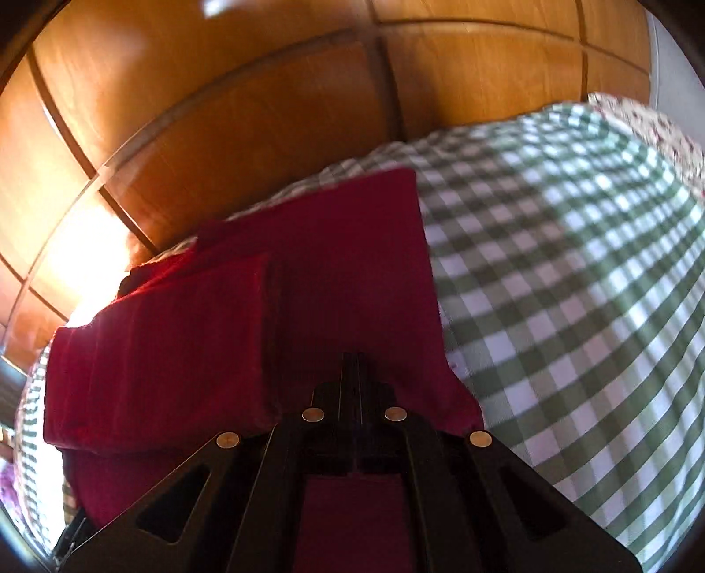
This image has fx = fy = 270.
The range from the camera to the spot at pixel (308, 75) is 23.2cm.
Seen from the camera, the spot at pixel (281, 134) lies at a depth of 28.1cm.
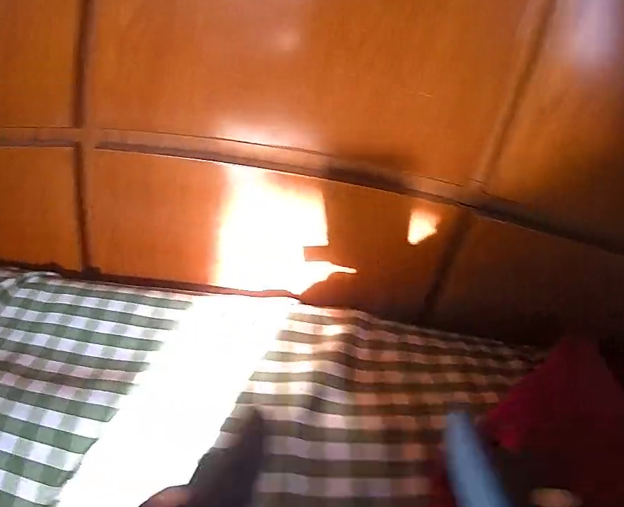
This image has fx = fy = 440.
The range from the camera to the spot at pixel (258, 319) is 42.2cm.
Seen from the camera, the spot at pixel (619, 50) lies at a depth of 29.1cm.
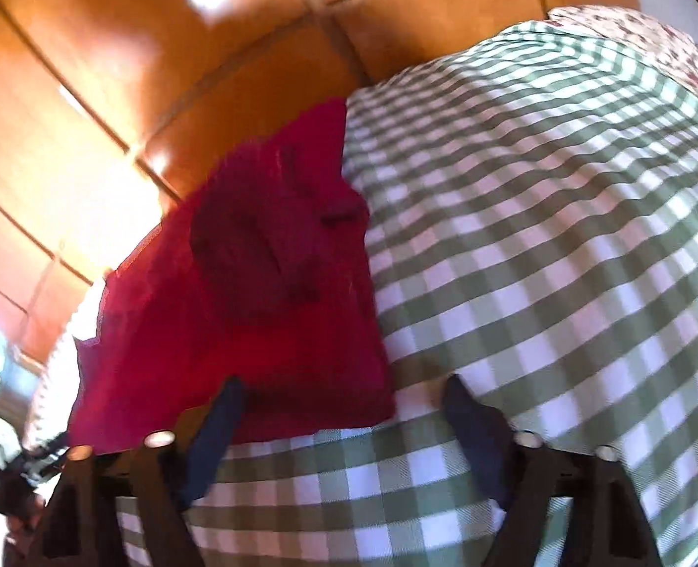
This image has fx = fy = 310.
The range from the camera to the spot at pixel (305, 186) is 24.0cm.
Seen from the camera, the spot at pixel (520, 231) lies at a depth of 15.3cm.
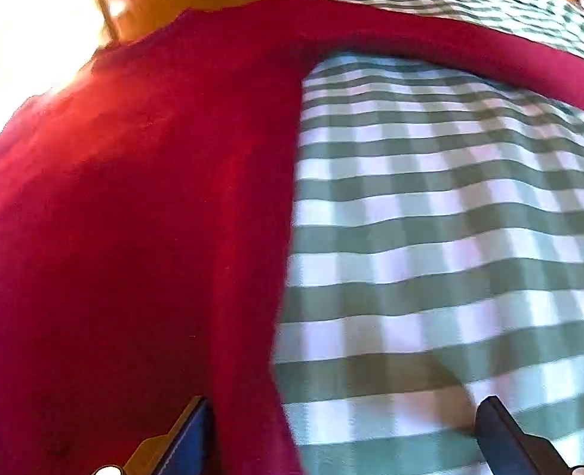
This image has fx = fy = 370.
The range from the camera to the spot at pixel (464, 220) is 15.6cm.
Seen from the camera, the spot at pixel (454, 156) lies at a depth of 18.4cm.
